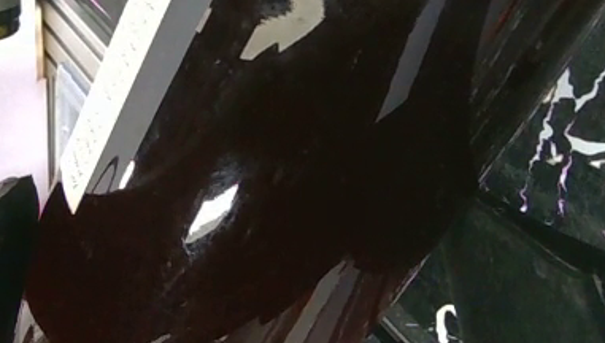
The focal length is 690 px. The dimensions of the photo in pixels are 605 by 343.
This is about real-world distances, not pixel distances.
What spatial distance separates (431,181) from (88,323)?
0.061 metres

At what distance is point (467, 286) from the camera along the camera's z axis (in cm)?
13.5

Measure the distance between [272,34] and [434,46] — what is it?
0.022 metres

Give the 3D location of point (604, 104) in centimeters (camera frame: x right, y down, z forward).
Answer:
(9.8, -2.3, 23.1)

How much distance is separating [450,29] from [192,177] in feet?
0.138

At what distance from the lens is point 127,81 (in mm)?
101

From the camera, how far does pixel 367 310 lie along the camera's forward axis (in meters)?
0.127

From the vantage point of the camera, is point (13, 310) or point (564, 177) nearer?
point (13, 310)

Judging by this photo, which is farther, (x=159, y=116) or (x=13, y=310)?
(x=13, y=310)

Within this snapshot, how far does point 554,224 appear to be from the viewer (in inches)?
10.25

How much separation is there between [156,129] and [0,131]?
0.595 m

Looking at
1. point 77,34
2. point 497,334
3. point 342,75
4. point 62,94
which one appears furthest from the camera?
point 62,94

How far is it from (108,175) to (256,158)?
0.024 m

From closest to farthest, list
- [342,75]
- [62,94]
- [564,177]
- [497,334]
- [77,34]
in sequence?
[342,75]
[497,334]
[564,177]
[77,34]
[62,94]

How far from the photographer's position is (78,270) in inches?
4.42

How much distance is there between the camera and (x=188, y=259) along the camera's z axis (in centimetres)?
10.7

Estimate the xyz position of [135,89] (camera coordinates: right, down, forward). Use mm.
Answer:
(-25, -12, 100)

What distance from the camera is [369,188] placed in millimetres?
106

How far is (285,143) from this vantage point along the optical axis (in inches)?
3.88

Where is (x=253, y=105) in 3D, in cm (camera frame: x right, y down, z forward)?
(-0.7, -0.9, 9.6)

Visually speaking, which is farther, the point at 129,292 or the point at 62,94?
the point at 62,94

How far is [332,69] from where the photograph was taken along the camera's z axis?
0.307 feet
